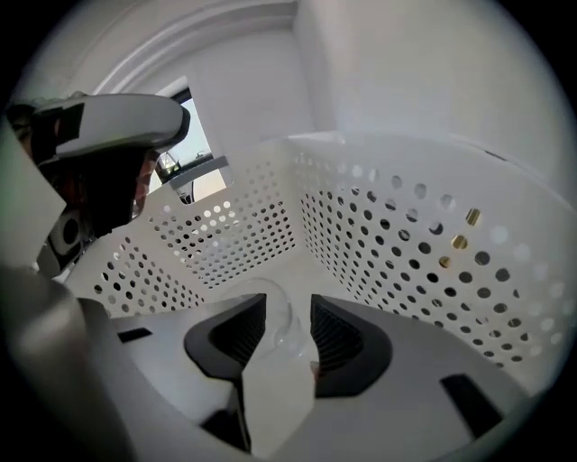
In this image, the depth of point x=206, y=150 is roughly 55.0 in.
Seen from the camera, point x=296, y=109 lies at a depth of 39.7 in.
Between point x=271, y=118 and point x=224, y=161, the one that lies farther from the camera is point x=271, y=118.
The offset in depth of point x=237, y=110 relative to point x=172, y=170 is -13.0 in.
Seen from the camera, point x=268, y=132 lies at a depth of 44.0 in.
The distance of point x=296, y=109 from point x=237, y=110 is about 20.8 in.
